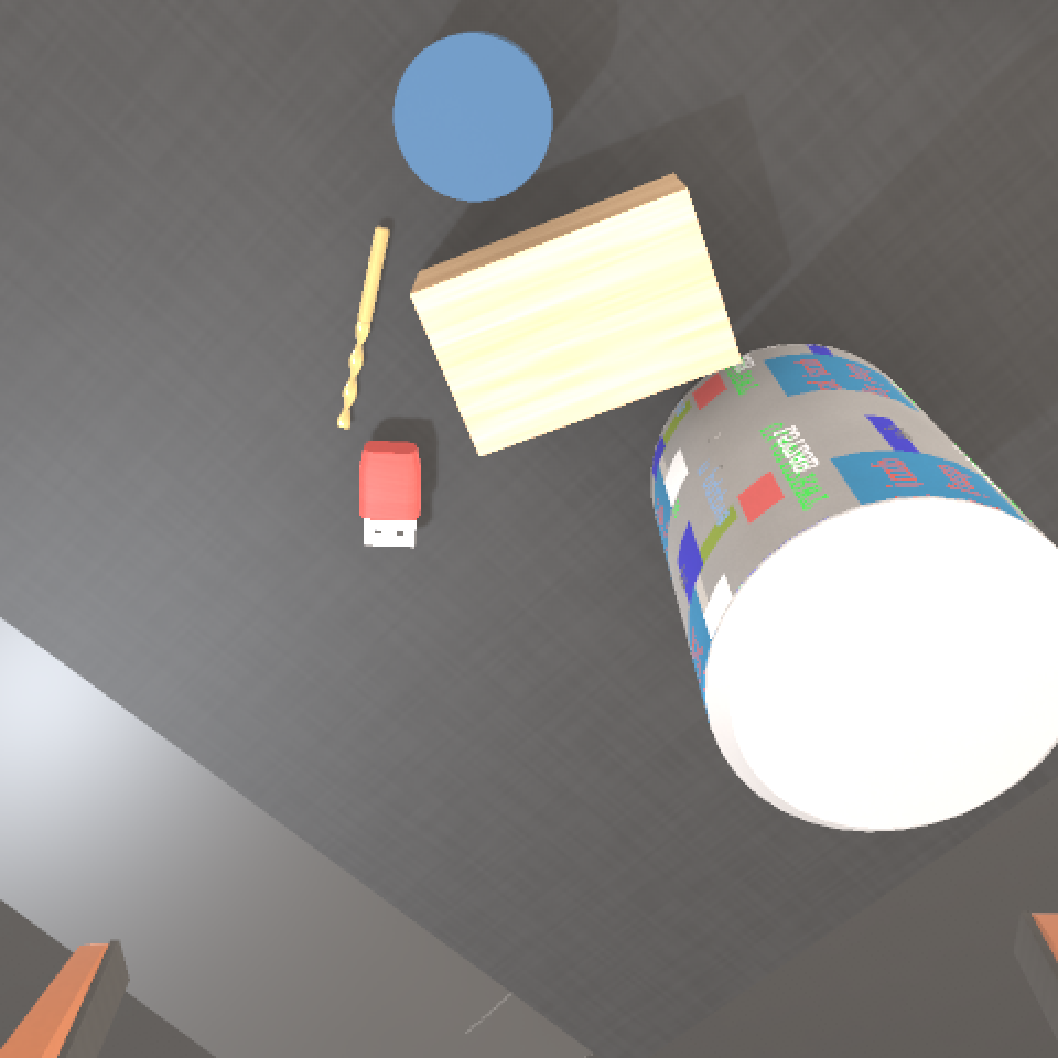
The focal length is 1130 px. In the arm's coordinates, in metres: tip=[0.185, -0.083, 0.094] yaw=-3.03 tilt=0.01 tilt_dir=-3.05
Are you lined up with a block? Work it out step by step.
Block: at (576, 316)
Spot straight below the gripper: (542, 387)
Gap right in the picture ≈ 0.008 m
Gap up in the picture ≈ 0.017 m
Picture right, in the arm's axes = (cos(yaw), sin(yaw)) = (cos(-3.03), sin(-3.03)) = (-0.994, -0.111)
Picture up, in the arm's axes = (-sin(yaw), cos(yaw)) = (0.111, -0.994)
Move = gap right × picture right + gap up × picture up = 0.008 × (-0.994, -0.111) + 0.017 × (0.111, -0.994) = (-0.006, -0.018) m
Target = tip + move = (0.185, -0.083) + (-0.006, -0.018) = (0.179, -0.101) m
Length of the move = √((-0.006)² + (-0.018)²) = 0.019 m
Lined up (within 0.02 m)? 0.019 < 0.02, so yes
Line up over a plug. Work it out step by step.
Plug: at (391, 492)
Spot straight below the gripper: (542, 387)
Gap right in the picture ≈ -0.042 m
Gap up in the picture ≈ -0.032 m
Picture right, in the arm's axes = (cos(yaw), sin(yaw)) = (cos(-3.03), sin(-3.03)) = (-0.994, -0.111)
Picture up, in the arm's axes = (-sin(yaw), cos(yaw)) = (0.111, -0.994)
Move = gap right × picture right + gap up × picture up = -0.042 × (-0.994, -0.111) + (-0.032) × (0.111, -0.994) = (0.038, 0.036) m
Target = tip + move = (0.185, -0.083) + (0.038, 0.036) = (0.223, -0.047) m
Length of the move = √(0.038² + 0.036²) = 0.052 m
Lined up already (within 0.02 m)? 0.052 ≥ 0.02, so no
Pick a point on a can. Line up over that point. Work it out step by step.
Can: at (860, 596)
Spot straight below the gripper: (542, 387)
Gap right in the picture ≈ 0.056 m
Gap up in the picture ≈ -0.014 m
Picture right, in the arm's axes = (cos(yaw), sin(yaw)) = (cos(-3.03), sin(-3.03)) = (-0.994, -0.111)
Picture up, in the arm's axes = (-sin(yaw), cos(yaw)) = (0.111, -0.994)
Move = gap right × picture right + gap up × picture up = 0.056 × (-0.994, -0.111) + (-0.014) × (0.111, -0.994) = (-0.057, 0.008) m
Target = tip + move = (0.185, -0.083) + (-0.057, 0.008) = (0.128, -0.075) m
Length of the move = √((-0.057)² + 0.008²) = 0.058 m
Lined up already (within 0.02 m)? 0.058 ≥ 0.02, so no
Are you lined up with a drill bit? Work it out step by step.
Drill bit: at (364, 320)
Spot straight below the gripper: (542, 387)
Gap right in the picture ≈ -0.045 m
Gap up in the picture ≈ 0.013 m
Picture right, in the arm's axes = (cos(yaw), sin(yaw)) = (cos(-3.03), sin(-3.03)) = (-0.994, -0.111)
Picture up, in the arm's axes = (-sin(yaw), cos(yaw)) = (0.111, -0.994)
Move = gap right × picture right + gap up × picture up = -0.045 × (-0.994, -0.111) + 0.013 × (0.111, -0.994) = (0.046, -0.008) m
Target = tip + move = (0.185, -0.083) + (0.046, -0.008) = (0.231, -0.091) m
Length of the move = √(0.046² + (-0.008)²) = 0.047 m
Lined up (within 0.02 m)? 0.047 ≥ 0.02, so no
